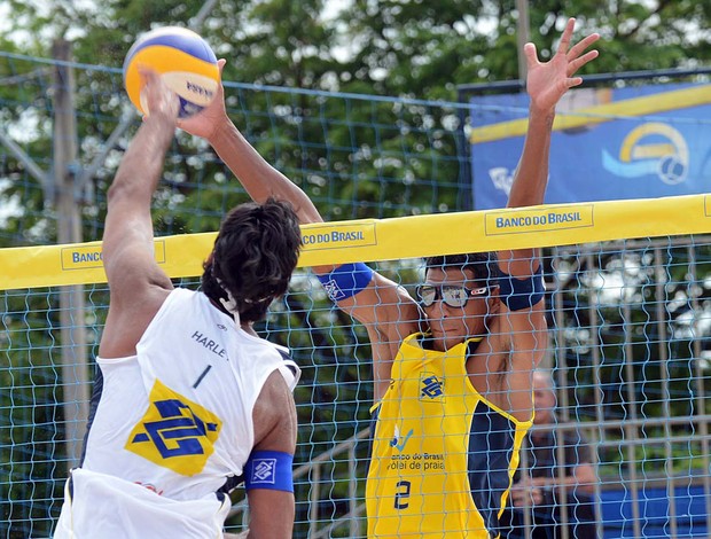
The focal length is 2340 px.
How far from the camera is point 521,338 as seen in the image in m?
8.25

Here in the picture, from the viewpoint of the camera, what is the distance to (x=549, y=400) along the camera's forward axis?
52.6 feet

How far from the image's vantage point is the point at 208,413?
5.82 m

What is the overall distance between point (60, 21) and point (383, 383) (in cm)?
2480

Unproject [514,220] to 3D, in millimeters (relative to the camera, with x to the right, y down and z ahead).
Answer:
(574, -176, 8445)

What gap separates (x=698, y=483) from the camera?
18.0 m

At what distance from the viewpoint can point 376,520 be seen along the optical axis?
8422 mm

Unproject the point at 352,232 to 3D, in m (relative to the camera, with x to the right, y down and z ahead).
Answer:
(-0.01, -0.14, 8.77)

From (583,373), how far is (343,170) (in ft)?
18.0

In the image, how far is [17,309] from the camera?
24.5m

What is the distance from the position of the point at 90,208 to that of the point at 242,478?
22017 mm

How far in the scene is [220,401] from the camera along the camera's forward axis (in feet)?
19.2

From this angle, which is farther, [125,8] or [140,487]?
[125,8]

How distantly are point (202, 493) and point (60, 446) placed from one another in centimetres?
1537

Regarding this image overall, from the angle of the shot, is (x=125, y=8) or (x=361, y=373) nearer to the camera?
(x=361, y=373)

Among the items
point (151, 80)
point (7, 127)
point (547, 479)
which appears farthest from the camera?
point (7, 127)

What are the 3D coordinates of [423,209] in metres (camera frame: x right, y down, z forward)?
(0.75, -0.66, 25.72)

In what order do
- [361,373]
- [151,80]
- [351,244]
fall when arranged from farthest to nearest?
[361,373] → [351,244] → [151,80]

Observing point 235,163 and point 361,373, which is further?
point 361,373

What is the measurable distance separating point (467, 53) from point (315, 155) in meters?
2.47

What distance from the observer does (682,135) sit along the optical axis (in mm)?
19453

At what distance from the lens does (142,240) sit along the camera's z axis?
6168 millimetres

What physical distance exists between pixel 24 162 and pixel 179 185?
806 cm
